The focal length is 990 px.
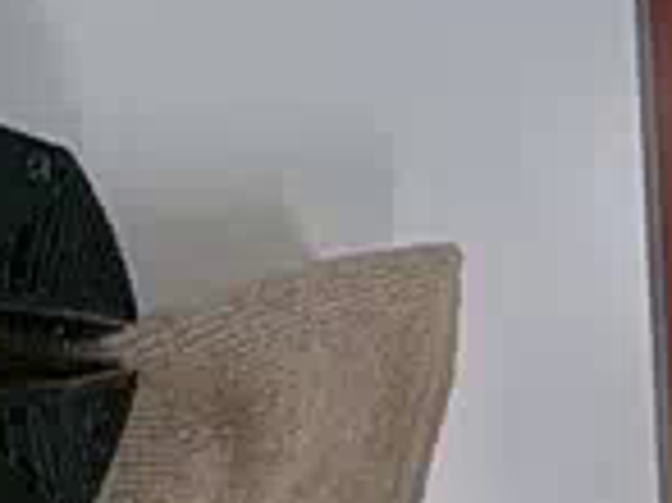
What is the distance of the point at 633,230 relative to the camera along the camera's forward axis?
1.419ft

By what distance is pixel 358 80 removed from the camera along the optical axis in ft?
1.040

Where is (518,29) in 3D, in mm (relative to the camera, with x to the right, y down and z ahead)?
(67, -80, 364)

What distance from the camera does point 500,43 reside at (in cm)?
35.8

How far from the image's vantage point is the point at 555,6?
37.8cm

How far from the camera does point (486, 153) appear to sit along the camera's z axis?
358 millimetres

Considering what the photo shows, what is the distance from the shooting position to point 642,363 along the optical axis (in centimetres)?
44.8

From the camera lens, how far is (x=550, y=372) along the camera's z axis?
1.298ft

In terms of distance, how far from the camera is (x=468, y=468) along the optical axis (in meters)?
0.363

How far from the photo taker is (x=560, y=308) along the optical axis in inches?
15.57
